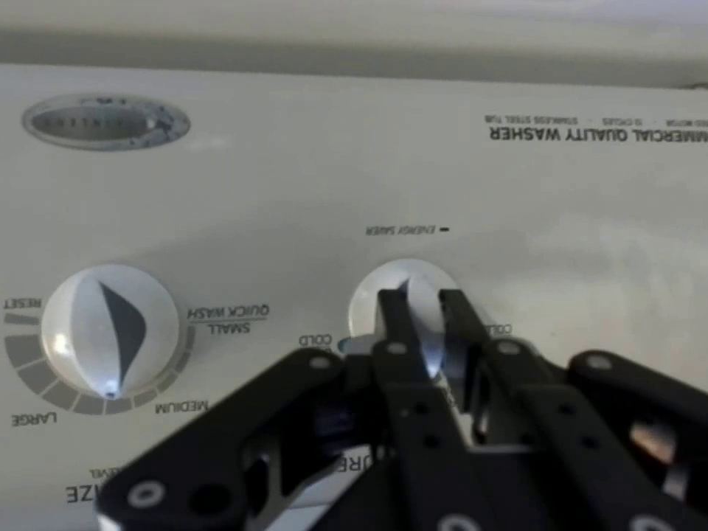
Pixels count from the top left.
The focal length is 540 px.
Pixel (608, 171) vs pixel (488, 405): is the first one nearer the camera?
no
pixel (203, 271) vs pixel (536, 262), which is further away
Tell me briefly.
Pixel (536, 262) is deeper.
Tell me the distance from the camera to pixel (692, 22). Tell me briefly.
I'd say 22.8 cm.
What's the camera depth reading for pixel (193, 414)? Tell me briefly.
17.1 cm from the camera.
Give the depth of pixel (679, 267) relative to the camera. Tell me briefly.
Roughly 21.5 cm.
How far apart, point to point, are pixel (488, 405) and pixel (692, 22)? Tell me briefly.
It's about 19.6 cm.
How far is pixel (536, 262) to pixel (193, 414)? Tell me briefly.
13.0 cm or so.
